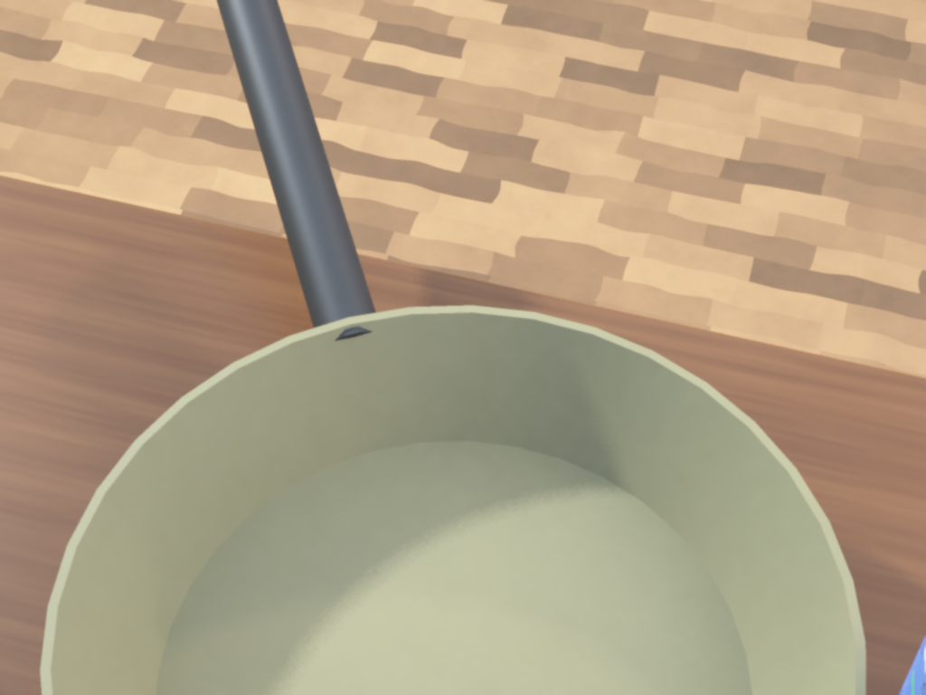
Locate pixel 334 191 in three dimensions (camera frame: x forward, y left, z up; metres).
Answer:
(0.607, 0.045, 0.054)

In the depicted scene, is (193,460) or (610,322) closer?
(193,460)

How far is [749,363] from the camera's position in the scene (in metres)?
0.624

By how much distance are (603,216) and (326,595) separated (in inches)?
44.55

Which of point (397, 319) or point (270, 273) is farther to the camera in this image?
point (270, 273)

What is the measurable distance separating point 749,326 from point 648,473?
1021mm

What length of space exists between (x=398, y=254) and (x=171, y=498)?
1.082m

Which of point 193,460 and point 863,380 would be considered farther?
point 863,380

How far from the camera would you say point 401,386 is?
589 mm

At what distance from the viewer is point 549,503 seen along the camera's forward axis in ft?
1.913

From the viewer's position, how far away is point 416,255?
1.630 m

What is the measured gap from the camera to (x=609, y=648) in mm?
550

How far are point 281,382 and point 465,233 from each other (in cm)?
108.0

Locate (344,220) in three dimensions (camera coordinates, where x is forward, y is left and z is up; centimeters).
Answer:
(60.3, 4.1, 4.4)

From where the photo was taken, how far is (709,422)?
1.843 feet

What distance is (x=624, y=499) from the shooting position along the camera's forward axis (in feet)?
1.917

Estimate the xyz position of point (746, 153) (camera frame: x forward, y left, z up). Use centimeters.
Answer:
(171.1, -27.9, 19.1)

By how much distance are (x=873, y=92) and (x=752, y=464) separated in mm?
1288

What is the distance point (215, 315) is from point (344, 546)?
0.113m

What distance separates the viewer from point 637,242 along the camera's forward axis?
5.381 ft

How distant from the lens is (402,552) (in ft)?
1.875
